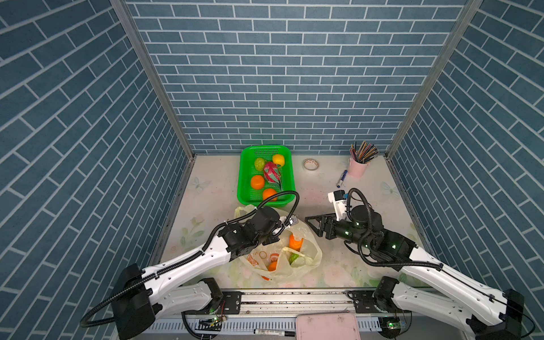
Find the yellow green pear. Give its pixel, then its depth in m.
(259, 163), 1.109 m
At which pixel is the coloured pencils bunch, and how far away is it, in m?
(364, 154), 1.076 m
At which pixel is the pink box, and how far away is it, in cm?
(327, 326), 68.8 cm
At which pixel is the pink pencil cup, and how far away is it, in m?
(356, 170), 1.106 m
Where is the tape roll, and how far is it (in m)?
(310, 164), 1.188 m
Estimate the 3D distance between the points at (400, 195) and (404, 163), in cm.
19.6
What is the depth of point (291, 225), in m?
0.66
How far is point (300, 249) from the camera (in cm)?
81.7
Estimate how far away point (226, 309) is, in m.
0.74
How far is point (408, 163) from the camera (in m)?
1.10
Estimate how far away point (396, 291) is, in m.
0.64
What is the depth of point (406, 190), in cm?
112.4
